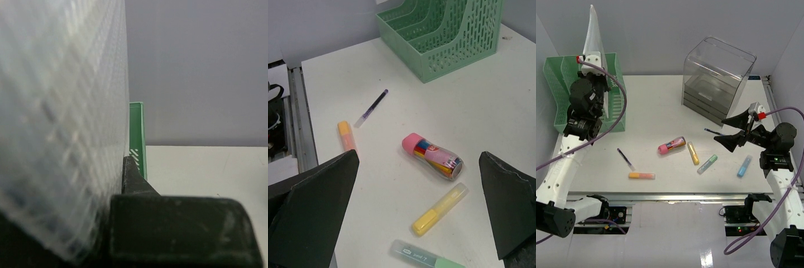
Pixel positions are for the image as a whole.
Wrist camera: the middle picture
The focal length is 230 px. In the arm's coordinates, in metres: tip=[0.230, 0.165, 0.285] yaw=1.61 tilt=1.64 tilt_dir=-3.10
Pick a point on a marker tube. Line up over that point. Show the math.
Marker tube: at (433, 156)
Spot straight below the gripper: (434, 260)
Gap right in the picture ≈ 0.002 m
Gap up in the picture ≈ 0.166 m
Picture right, in the arm's axes = (cos(yaw), sin(yaw)) = (cos(1.61), sin(1.61)) = (-0.039, 0.999)
Picture up, in the arm's axes = (-sin(yaw), cos(yaw)) = (-0.999, -0.039)
Move = gap right × picture right + gap up × picture up = 0.002 × (-0.039, 0.999) + 0.166 × (-0.999, -0.039) = (-0.166, -0.004) m
Target = tip + move = (0.230, 0.165) + (-0.166, -0.004) = (0.064, 0.161) m
Length of the move = √((-0.166)² + (-0.004)²) = 0.166 m
Lined up already (within 0.02 m)? 0.166 ≥ 0.02, so no
